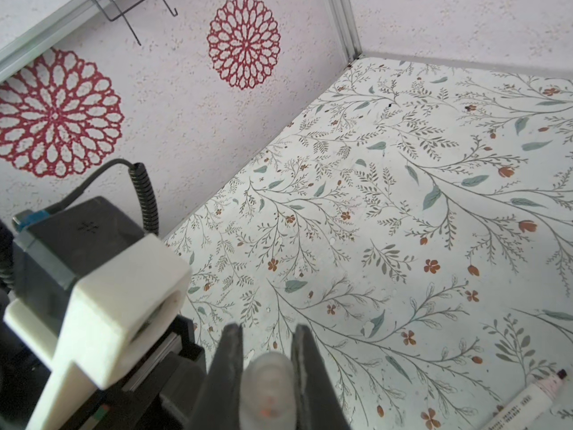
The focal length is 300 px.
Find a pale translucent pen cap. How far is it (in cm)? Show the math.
Pixel: (266, 395)
Edges: (240, 399), (294, 399)
Size in the image = 294 - 240 = 54 px
Physical size: about 1.2 cm
Distance from the camera = focal length * physical size / size in the image = 300 * 1.2 / 54 = 6.7 cm
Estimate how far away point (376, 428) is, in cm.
27.3
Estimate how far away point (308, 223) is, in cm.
46.0
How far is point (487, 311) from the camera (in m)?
0.290
